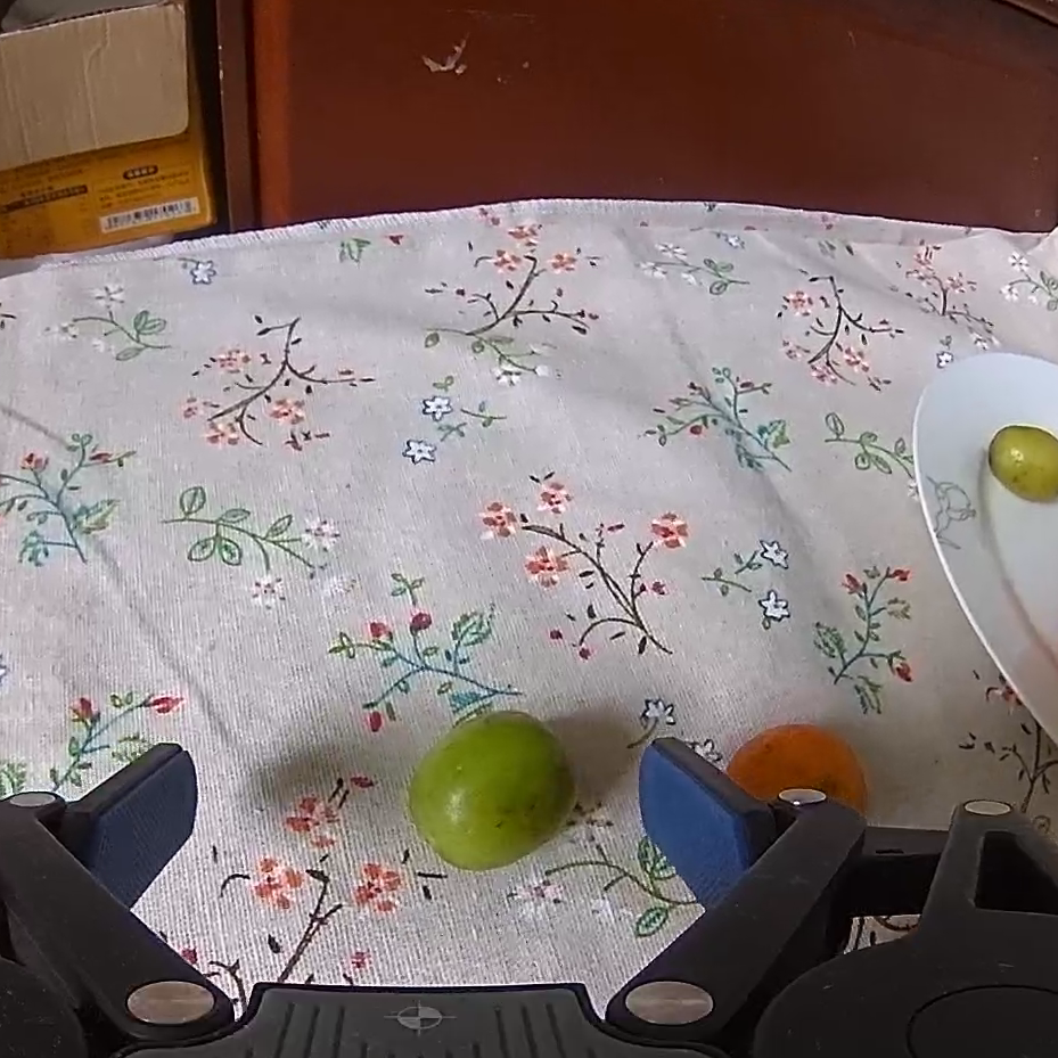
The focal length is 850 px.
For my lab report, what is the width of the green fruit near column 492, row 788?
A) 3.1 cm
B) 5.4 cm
A
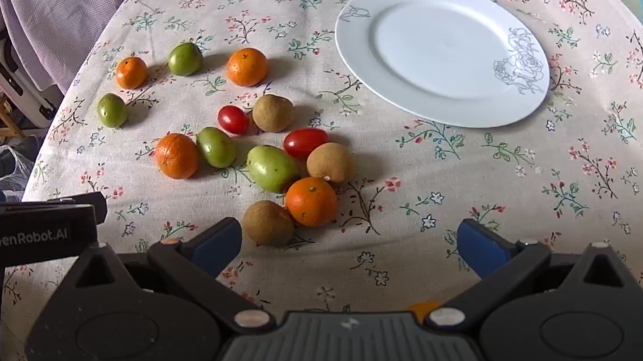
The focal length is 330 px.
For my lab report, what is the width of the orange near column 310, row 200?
2.8 cm
